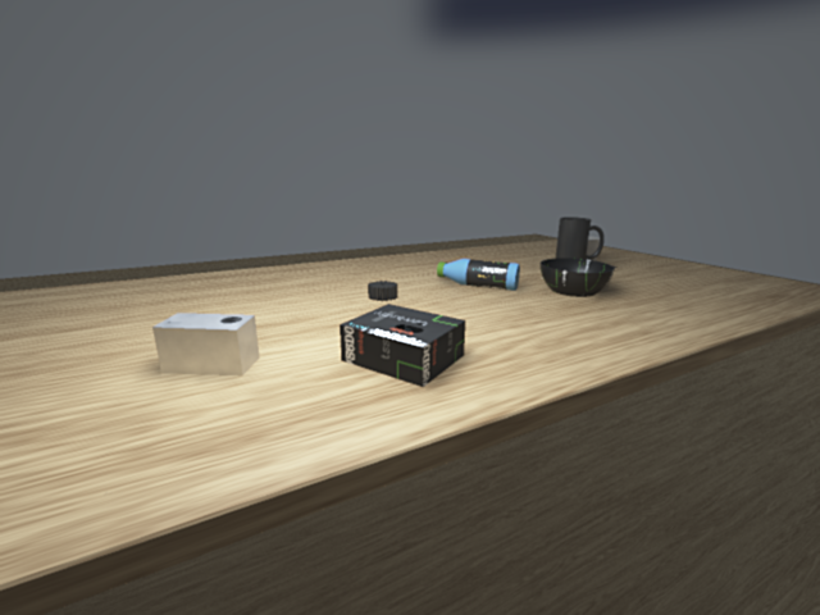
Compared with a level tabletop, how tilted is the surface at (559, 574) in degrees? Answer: roughly 0°
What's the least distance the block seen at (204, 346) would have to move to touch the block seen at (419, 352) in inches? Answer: roughly 3.8in
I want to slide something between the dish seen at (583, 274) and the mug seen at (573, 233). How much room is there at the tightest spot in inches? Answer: roughly 4.2in
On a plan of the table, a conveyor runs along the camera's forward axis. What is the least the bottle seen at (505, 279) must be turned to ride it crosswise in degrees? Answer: roughly 24°
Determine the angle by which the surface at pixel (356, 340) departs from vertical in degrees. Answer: roughly 0°
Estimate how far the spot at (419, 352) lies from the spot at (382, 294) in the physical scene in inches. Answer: roughly 11.8in
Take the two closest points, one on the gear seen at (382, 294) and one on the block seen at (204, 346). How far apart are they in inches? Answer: roughly 10.2in
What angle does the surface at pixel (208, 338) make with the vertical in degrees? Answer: roughly 0°
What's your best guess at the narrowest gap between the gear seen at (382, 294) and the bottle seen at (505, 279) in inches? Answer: roughly 4.4in
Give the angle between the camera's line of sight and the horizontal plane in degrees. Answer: roughly 18°
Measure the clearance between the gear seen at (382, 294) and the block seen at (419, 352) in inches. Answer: roughly 6.1in
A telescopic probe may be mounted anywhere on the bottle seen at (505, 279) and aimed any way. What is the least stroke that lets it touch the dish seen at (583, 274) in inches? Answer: roughly 1.4in
